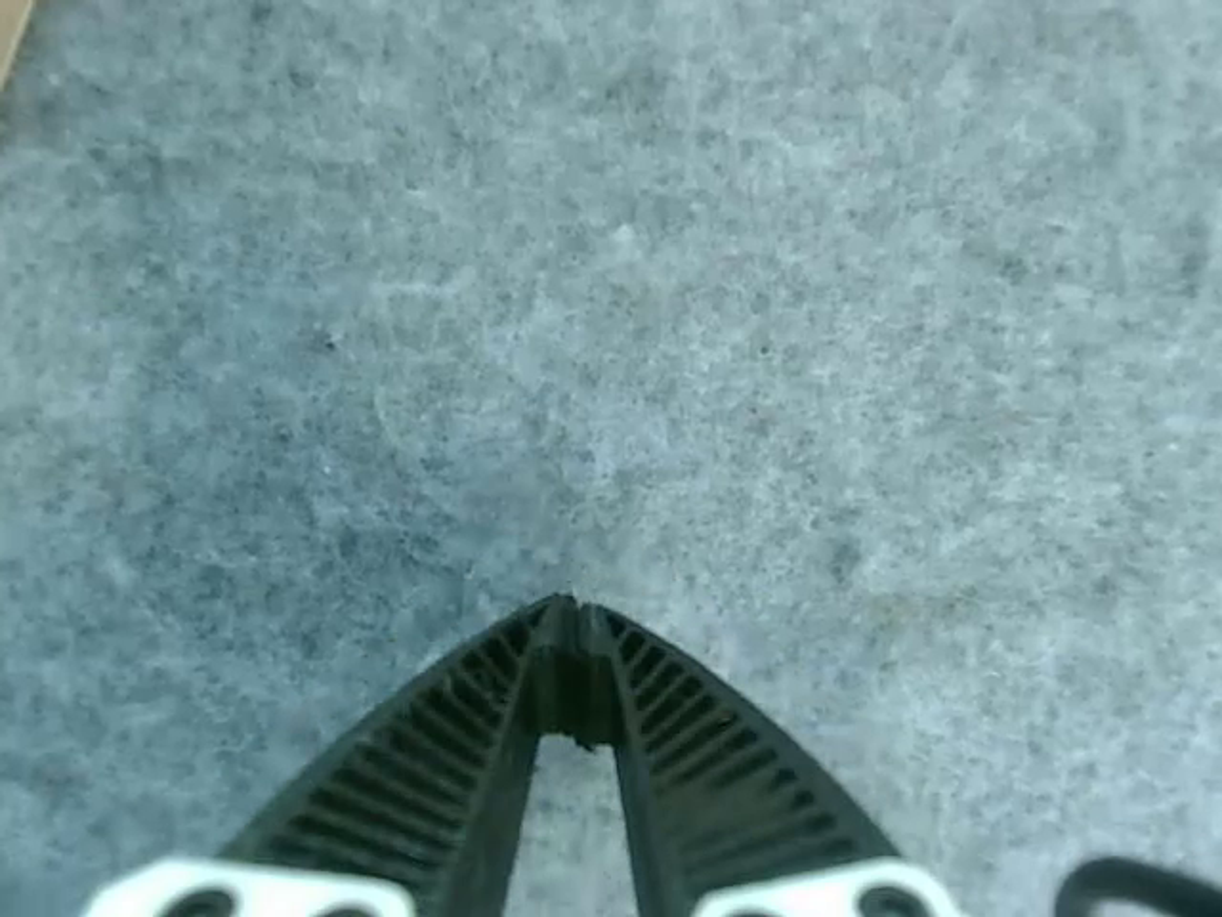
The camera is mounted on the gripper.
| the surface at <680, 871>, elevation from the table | 53 mm. |
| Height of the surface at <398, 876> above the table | 53 mm. |
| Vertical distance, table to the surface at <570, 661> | 22 mm. |
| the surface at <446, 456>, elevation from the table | 0 mm. |
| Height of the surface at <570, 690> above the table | 20 mm. |
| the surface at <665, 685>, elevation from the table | 28 mm. |
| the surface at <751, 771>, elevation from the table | 42 mm. |
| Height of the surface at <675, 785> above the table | 44 mm. |
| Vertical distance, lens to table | 136 mm. |
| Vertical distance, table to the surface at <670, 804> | 46 mm. |
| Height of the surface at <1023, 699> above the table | 0 mm. |
